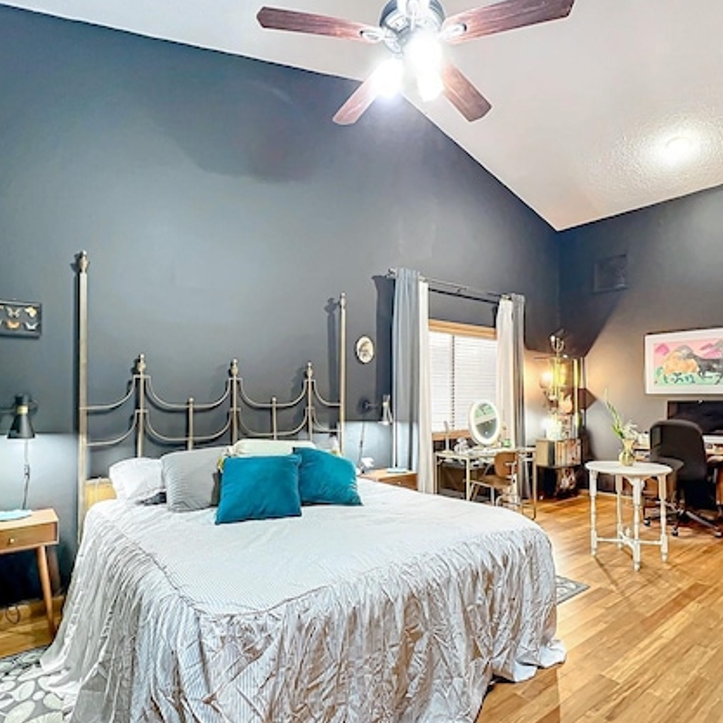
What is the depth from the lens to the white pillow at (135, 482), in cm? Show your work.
Edge pixels: (108, 478), (162, 478)
Physical size across the view ≈ 31.6 cm
Size in pixels = 162 − 108 = 54 px
Focal length ≈ 480 px
Depth = focal length × physical size ÷ size in pixels = 480 × 31.6 ÷ 54 = 280.9 cm
